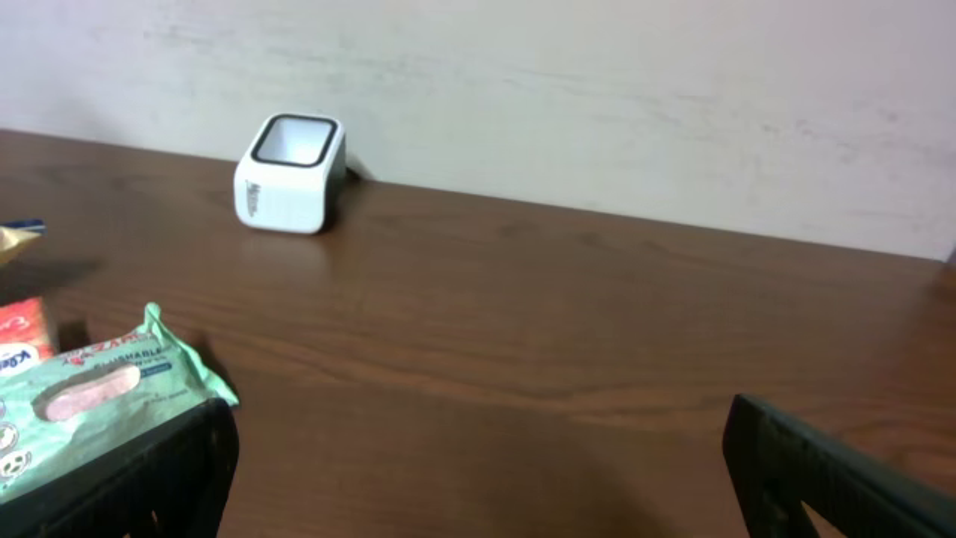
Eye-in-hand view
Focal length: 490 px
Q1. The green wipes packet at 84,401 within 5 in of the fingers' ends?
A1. no

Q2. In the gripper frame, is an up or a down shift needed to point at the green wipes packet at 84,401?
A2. down

